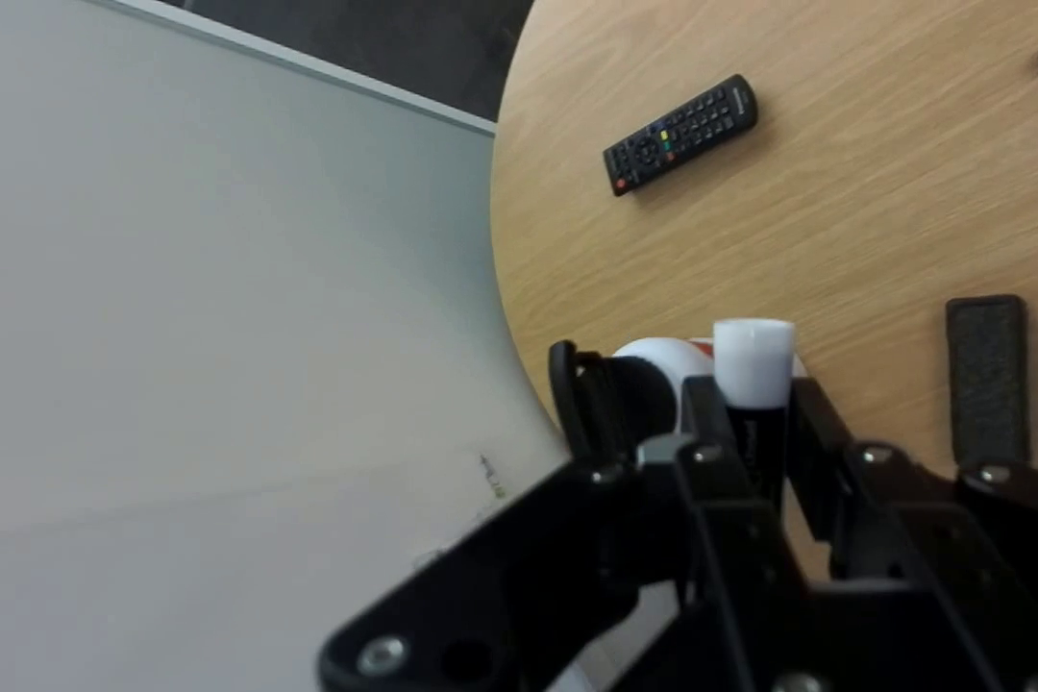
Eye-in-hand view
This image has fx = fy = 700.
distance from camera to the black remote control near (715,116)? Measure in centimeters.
63.6

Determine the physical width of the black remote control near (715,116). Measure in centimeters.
5.0

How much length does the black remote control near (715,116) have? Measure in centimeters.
15.8

